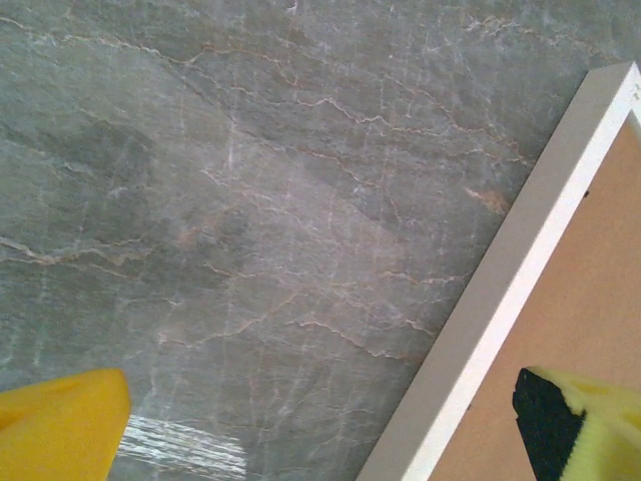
Depth comparison of pixel [193, 196] and pixel [107, 422]: the farther is pixel [193, 196].
The real-world distance between pixel [175, 78] and pixel [242, 170] is approximately 0.040m.
From the viewpoint of this photo, pixel [242, 170] is 0.157m away.
Measured point to point, pixel [134, 294] and pixel [193, 196] are 0.042m apart.
Of pixel [480, 413] and pixel [134, 294], the one with the larger depth is pixel [480, 413].
